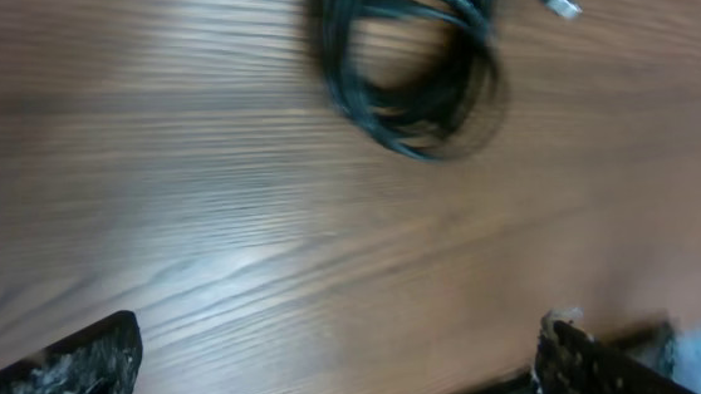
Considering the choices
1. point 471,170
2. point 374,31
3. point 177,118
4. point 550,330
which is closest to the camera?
point 550,330

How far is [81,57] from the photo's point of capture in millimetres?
166

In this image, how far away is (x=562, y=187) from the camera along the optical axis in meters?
0.334

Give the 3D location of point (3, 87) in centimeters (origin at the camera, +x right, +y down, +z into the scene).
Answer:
(-13.9, -4.4, 15.9)

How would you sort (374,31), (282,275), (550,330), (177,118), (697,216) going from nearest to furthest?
(550,330) → (177,118) → (374,31) → (282,275) → (697,216)

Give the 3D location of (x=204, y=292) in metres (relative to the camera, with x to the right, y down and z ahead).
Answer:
(-0.085, 0.056, 0.237)

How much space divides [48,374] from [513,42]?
271 mm

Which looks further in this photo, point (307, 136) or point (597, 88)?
point (597, 88)

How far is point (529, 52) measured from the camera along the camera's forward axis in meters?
0.261

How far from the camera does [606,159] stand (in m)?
0.343

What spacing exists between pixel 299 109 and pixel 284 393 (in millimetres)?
210

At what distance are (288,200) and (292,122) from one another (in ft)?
0.150

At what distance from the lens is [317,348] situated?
0.964ft

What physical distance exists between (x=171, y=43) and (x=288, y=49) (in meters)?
0.053

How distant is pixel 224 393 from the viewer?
10.86 inches

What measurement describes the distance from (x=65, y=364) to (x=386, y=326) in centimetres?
26.7

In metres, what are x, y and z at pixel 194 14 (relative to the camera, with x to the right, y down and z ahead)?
(-0.069, -0.080, 0.176)

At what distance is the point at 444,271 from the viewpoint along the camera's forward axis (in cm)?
31.7

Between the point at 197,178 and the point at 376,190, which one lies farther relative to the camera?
the point at 376,190

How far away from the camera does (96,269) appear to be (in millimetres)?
205

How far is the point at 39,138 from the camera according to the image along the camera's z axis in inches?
6.74

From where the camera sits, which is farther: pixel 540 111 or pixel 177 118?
pixel 540 111

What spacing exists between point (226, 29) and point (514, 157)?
8.40 inches
